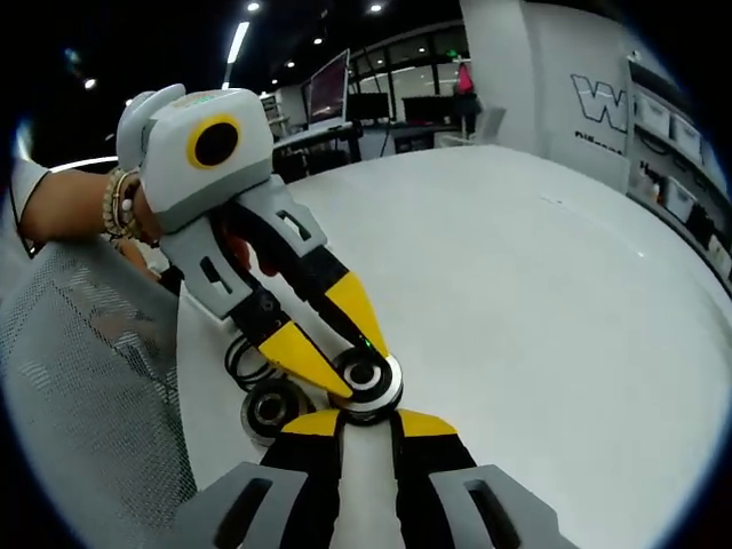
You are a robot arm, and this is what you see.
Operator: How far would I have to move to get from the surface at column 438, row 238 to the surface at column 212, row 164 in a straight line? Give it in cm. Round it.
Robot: 22
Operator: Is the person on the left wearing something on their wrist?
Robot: Yes, beaded bracelets
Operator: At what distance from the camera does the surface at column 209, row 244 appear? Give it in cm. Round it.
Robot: 10
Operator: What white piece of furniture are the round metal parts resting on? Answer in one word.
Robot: Table
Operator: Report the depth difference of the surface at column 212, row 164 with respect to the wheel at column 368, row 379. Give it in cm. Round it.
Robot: -4
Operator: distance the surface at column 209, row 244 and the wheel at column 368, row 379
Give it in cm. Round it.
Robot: 11
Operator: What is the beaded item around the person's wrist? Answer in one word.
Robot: Bracelet
